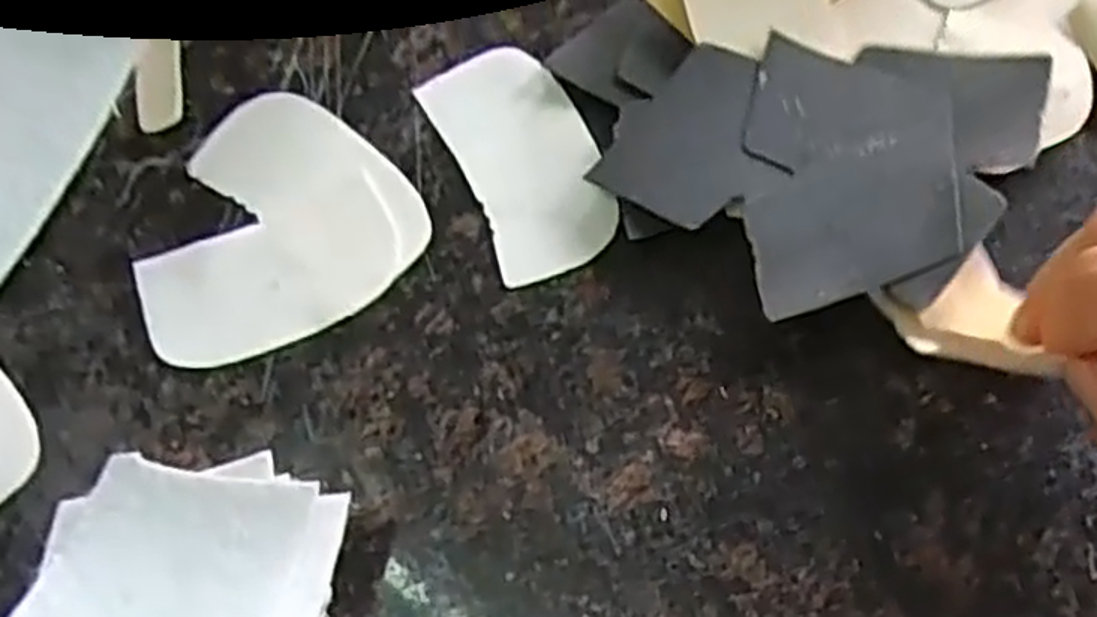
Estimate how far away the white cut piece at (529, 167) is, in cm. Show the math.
Edge pixels: (476, 55), (577, 268)
Actual span ≈ 7.9 cm
Span in pixels = √((577 - 476)² + (268 - 55)²) = 236 px
Focal length ≈ 1030 px
Distance = focal length · actual span / span in pixels = 1030 · 7.9 / 236 = 34.5 cm
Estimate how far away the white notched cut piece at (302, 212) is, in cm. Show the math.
Edge pixels: (157, 355), (370, 142)
Actual span ≈ 10.0 cm
Span in pixels = √((370 - 157)² + (355 - 142)²) = 301 px
Distance = focal length · actual span / span in pixels = 1030 · 10.0 / 301 = 34.2 cm
